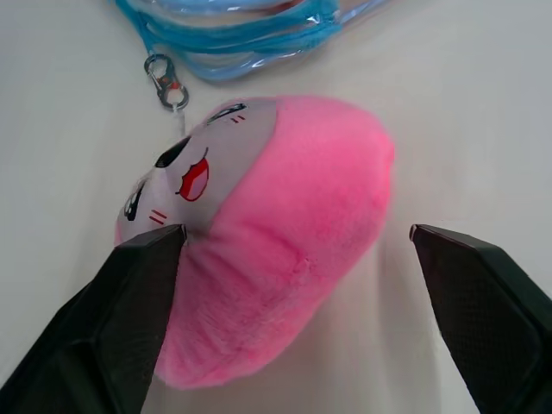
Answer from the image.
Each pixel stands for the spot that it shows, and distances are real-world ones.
The distance separating the point at (185, 294) and the point at (382, 14) is roughly 162 millimetres.
Seen from the camera, the point at (333, 394) lies further off than the point at (166, 285) by about 29 millimetres.
From the viewpoint of this photo, the point at (481, 249) is 73 millimetres away.
Looking through the camera, the point at (185, 294) is about 90 millimetres away.
From where the picture was taken, the point at (382, 14) is about 168 millimetres away.
The distance from the camera to the point at (241, 229) is 88 millimetres.
Along the camera's viewing axis, the point at (203, 126) is 107 millimetres out.
Measured point to point, the point at (241, 229) and the point at (203, 126) are 39 millimetres apart.
